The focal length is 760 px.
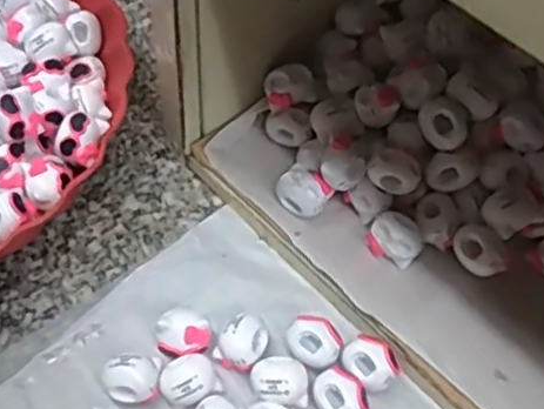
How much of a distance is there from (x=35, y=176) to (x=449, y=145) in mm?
199

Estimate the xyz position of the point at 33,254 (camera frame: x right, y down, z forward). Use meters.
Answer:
(-0.124, 0.026, 0.392)

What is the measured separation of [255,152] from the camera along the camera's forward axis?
0.40 m

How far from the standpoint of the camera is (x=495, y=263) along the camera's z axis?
360 millimetres

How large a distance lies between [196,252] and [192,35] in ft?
0.36

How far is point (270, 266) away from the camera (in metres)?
0.39

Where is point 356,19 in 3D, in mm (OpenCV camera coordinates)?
(43, -96, 395)

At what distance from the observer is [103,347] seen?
365 millimetres

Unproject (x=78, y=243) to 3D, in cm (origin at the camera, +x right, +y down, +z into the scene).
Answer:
(-10.2, 2.0, 39.6)

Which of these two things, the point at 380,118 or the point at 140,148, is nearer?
the point at 380,118

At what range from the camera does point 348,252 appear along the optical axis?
374 mm

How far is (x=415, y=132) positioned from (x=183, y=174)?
0.13 meters

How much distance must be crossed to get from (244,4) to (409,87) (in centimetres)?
9.0

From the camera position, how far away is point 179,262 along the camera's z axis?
0.38 metres

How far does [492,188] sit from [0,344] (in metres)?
0.25

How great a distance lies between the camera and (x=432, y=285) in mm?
374

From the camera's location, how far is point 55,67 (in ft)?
1.33

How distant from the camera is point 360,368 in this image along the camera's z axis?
353 millimetres

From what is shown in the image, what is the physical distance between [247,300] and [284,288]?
0.02 meters
